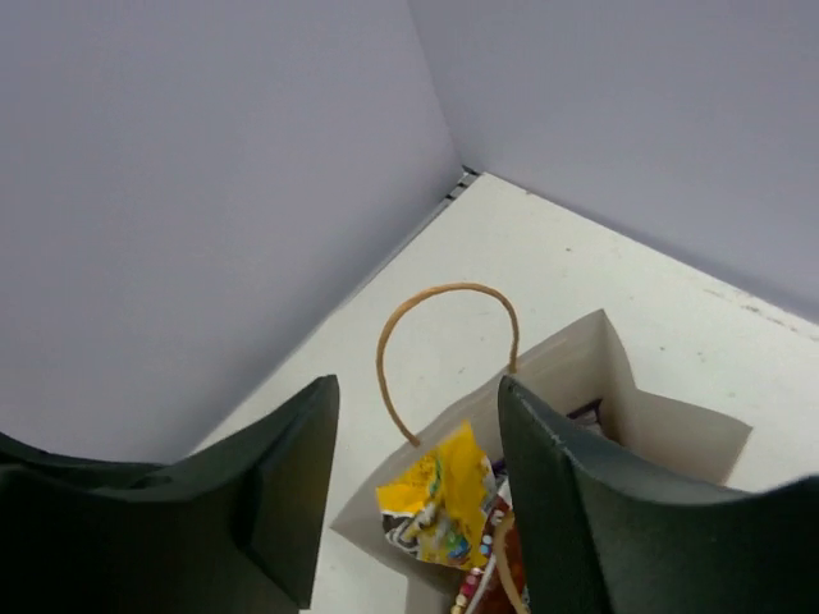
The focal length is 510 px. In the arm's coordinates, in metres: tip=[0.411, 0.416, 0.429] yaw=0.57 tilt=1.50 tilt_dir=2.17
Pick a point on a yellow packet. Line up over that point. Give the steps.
Yellow packet: pixel (440, 503)
Going straight down, the gripper lands at: (561, 578)
Offset right in the image ≈ -0.043 m
Offset up in the image ≈ 0.010 m
Image right, in the arm's axes = (cos(yaw), sin(yaw)) = (cos(0.57), sin(0.57)) = (0.842, 0.540)
Image up, in the arm's axes = (-sin(yaw), cos(yaw)) = (-0.540, 0.842)
Move = offset right · image right + offset up · image up = -0.043 · (0.842, 0.540) + 0.010 · (-0.540, 0.842) = (-0.042, -0.015) m
Target = tip + move = (0.411, 0.416) + (-0.042, -0.015) = (0.369, 0.401) m
Distance to move = √((-0.042)² + (-0.015)²) = 0.045 m
Lined up already (within 0.02 m)? 0.045 ≥ 0.02, so no
